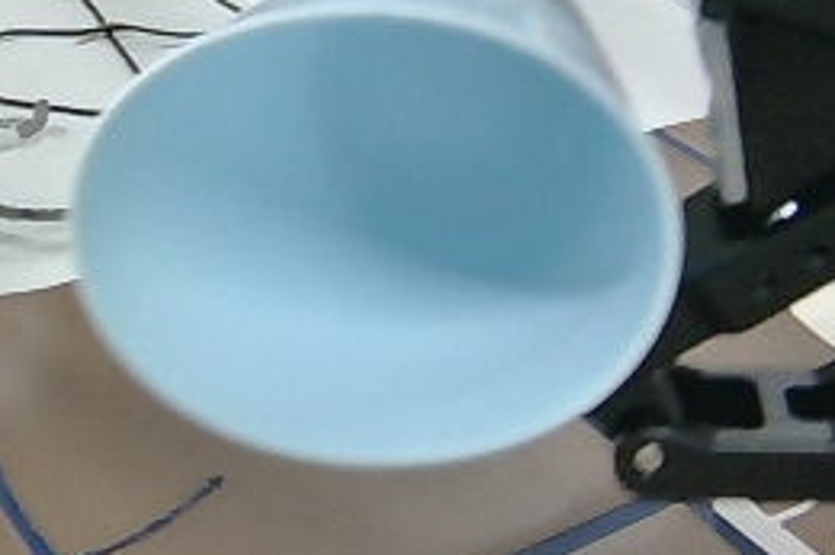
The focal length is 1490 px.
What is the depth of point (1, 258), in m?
0.841
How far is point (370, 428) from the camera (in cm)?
21.6
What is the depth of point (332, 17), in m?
0.218
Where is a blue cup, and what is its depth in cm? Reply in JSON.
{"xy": [377, 219], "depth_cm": 23.5}
